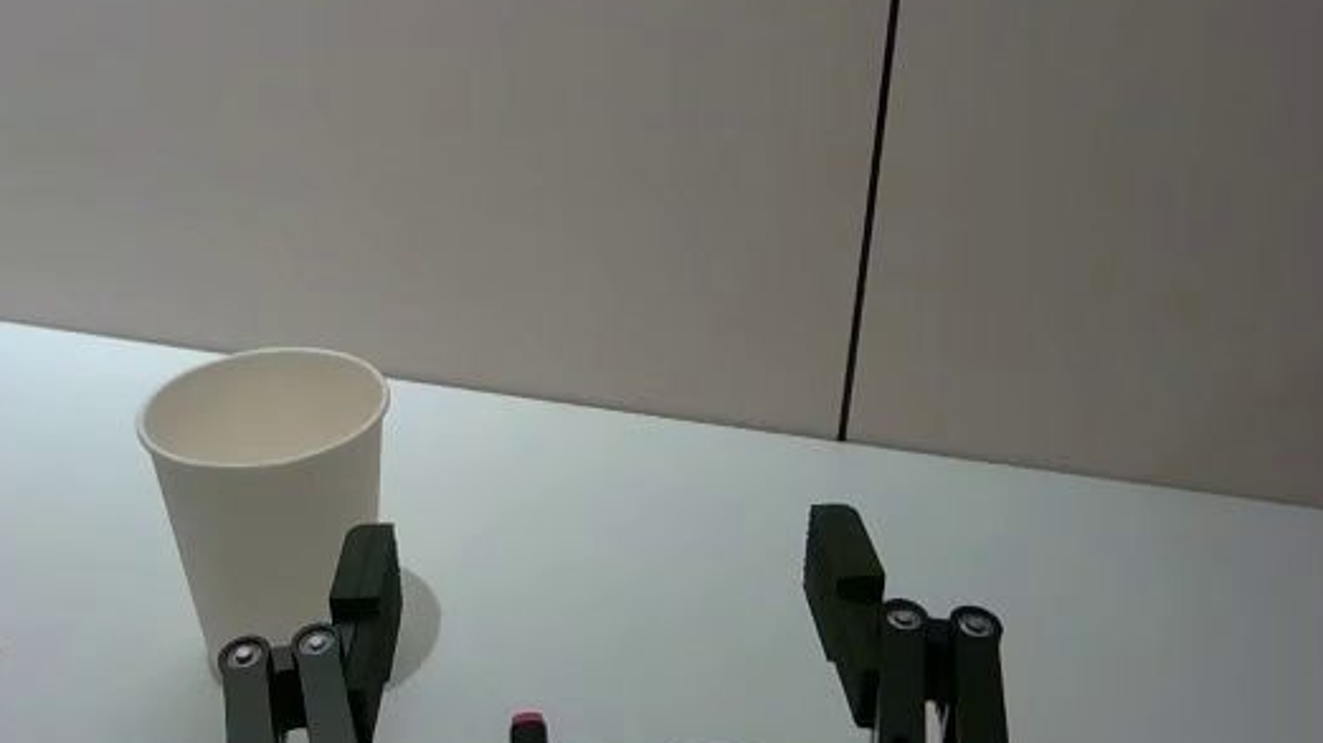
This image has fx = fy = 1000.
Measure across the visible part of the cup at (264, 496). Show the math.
Real size ≈ 7.2 cm
Edges: (172, 525), (378, 461)
Size in the image = √((378 − 172)² + (525 − 461)²) = 216 px
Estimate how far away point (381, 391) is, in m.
0.373
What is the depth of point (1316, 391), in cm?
47.6
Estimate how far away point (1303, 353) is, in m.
0.472
